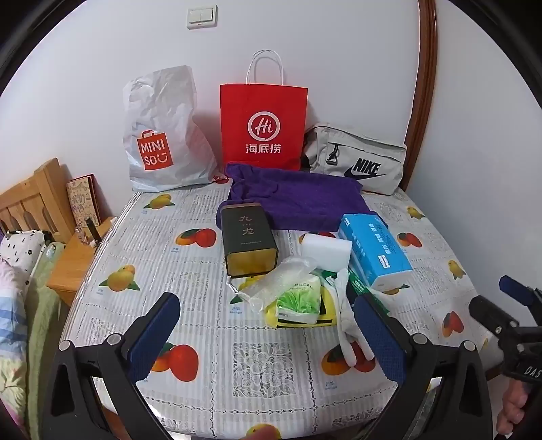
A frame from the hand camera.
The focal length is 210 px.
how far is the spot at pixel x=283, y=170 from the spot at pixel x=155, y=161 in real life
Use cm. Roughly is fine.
34
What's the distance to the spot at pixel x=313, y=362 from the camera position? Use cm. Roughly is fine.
24
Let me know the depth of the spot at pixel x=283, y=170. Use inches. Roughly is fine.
22
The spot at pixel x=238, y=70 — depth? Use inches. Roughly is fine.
19
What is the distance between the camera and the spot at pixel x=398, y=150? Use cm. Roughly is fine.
55
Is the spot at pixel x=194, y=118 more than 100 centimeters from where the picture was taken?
No.
